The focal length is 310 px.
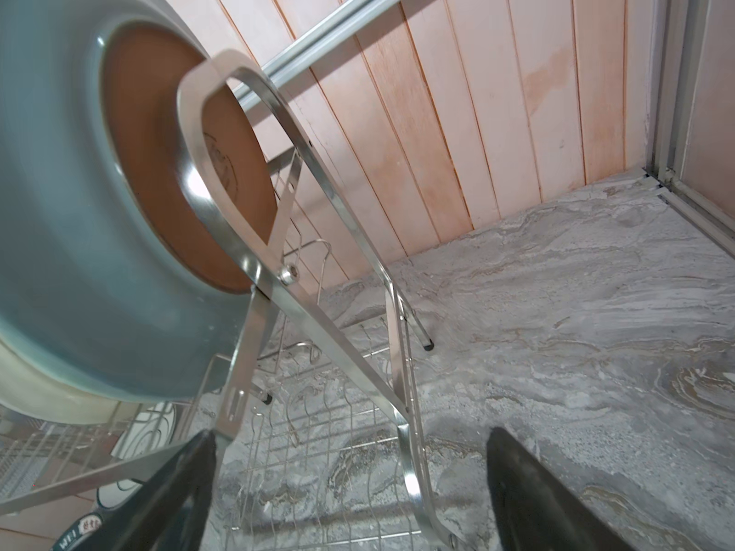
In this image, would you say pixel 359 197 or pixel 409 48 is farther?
pixel 359 197

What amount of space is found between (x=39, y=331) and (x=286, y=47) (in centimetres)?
42.8

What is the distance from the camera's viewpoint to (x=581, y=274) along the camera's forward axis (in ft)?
1.428

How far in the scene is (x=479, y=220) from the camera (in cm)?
59.2

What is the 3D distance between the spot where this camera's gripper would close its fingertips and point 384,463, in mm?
355

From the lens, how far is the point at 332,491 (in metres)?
0.408

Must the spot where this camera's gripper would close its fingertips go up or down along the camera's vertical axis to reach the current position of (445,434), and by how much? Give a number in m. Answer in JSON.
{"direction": "down", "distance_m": 0.135}

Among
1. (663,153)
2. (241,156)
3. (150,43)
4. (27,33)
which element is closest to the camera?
(27,33)

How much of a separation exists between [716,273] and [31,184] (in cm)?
56.5

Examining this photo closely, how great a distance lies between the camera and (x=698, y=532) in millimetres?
263

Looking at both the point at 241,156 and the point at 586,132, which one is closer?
the point at 241,156

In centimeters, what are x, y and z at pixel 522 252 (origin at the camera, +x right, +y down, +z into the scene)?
(24.2, -3.4, 50.1)

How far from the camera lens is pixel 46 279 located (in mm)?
96

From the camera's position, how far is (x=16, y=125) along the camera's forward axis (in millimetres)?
89

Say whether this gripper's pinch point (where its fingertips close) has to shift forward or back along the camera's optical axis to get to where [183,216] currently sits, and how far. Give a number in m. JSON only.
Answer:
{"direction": "forward", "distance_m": 0.039}

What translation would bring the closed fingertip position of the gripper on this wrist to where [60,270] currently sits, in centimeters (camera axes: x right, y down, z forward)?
(-9.8, -5.1, 0.4)

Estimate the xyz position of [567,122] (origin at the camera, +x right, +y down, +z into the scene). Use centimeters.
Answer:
(30.2, -21.8, 48.4)

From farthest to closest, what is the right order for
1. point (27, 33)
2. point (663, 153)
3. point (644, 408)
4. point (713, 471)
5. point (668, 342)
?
point (663, 153), point (668, 342), point (644, 408), point (713, 471), point (27, 33)

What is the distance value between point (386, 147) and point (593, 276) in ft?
1.136

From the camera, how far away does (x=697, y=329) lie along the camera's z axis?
343mm

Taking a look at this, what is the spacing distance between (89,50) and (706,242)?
0.580 metres

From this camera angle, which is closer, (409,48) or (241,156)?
(241,156)

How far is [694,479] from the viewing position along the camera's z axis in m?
0.281

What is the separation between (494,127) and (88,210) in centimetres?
52.4

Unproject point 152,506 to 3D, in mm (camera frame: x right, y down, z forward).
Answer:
(-43, 43, 59)

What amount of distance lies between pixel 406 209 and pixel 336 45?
27.8cm

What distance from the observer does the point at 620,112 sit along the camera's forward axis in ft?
1.553
